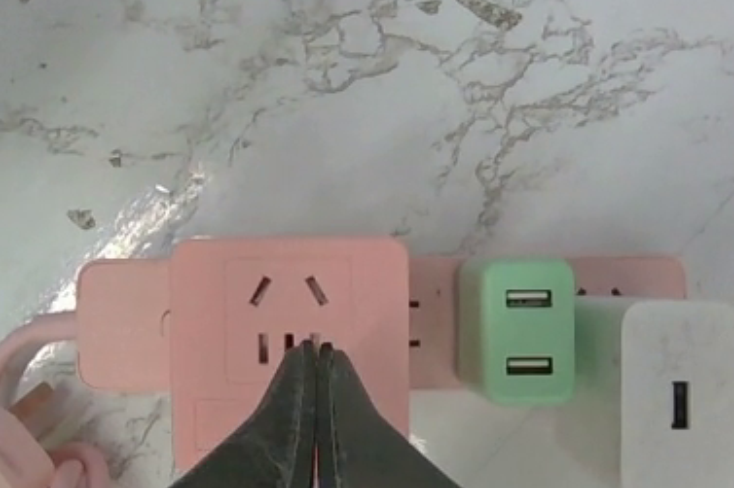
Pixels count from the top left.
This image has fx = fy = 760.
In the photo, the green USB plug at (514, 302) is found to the right of the gripper.
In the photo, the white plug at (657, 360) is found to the right of the gripper.
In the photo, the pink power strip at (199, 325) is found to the left of the gripper.
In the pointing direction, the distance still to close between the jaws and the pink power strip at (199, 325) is 3cm.
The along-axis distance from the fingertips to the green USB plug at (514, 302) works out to 4cm.
